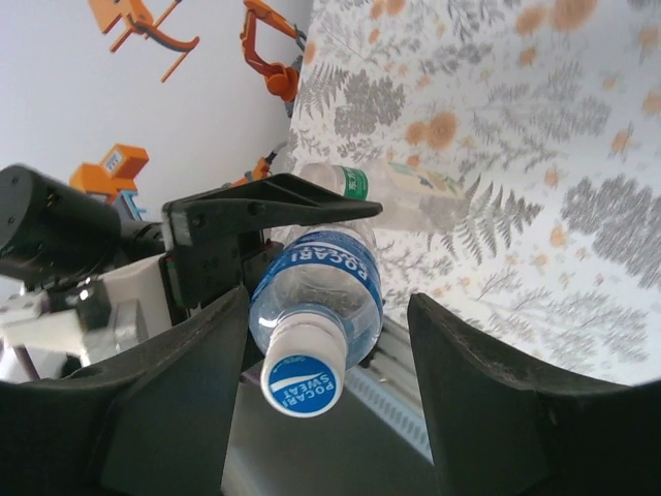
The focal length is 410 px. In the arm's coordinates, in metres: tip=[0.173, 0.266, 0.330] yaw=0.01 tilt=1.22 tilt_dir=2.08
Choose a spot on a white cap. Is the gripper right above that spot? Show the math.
White cap: at (302, 379)
Spot straight below the gripper: (629, 293)
Gap right in the picture: about -0.003 m
Gap up in the picture: about -0.029 m
Picture right, in the arm's axes = (cos(yaw), sin(yaw)) = (cos(0.01), sin(0.01)) = (1.000, 0.010)
Picture up, in the arm's axes = (-sin(yaw), cos(yaw)) = (-0.010, 1.000)
Move = gap right * picture right + gap up * picture up = -0.003 * (1.000, 0.010) + (-0.029) * (-0.010, 1.000) = (-0.003, -0.029) m
Goal = tip + move = (0.173, 0.266) + (-0.003, -0.029) = (0.170, 0.237) m
Length of the move = sqrt((-0.003)^2 + (-0.029)^2) = 0.029 m
Lined up (within 0.02 m)? 0.029 >= 0.02, so no
